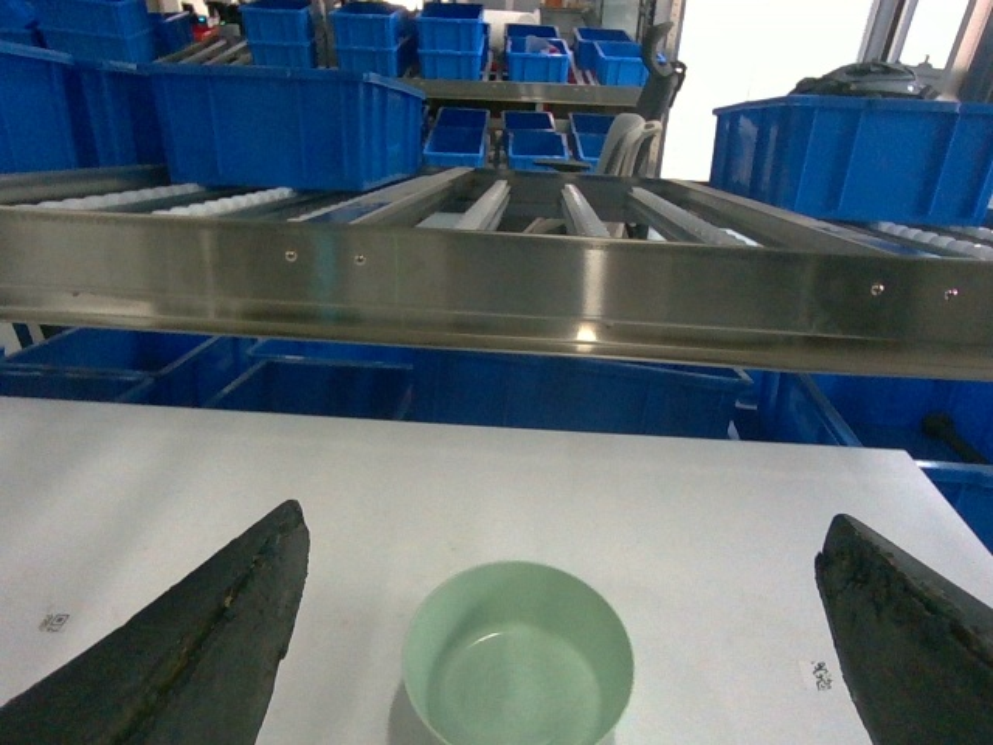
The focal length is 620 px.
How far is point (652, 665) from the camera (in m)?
0.37
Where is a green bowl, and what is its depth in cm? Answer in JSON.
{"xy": [520, 657], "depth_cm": 37.1}
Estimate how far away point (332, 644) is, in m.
0.37
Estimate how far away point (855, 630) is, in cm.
8.9
